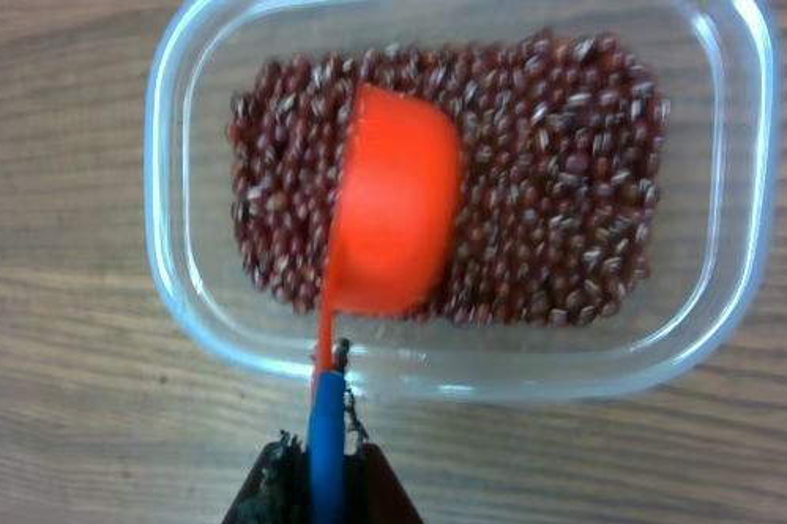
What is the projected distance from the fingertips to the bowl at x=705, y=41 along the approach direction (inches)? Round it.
5

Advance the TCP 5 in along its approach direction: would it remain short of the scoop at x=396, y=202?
no

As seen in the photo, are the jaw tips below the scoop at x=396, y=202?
yes

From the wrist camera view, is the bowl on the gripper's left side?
no

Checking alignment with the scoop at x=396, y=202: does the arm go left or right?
right

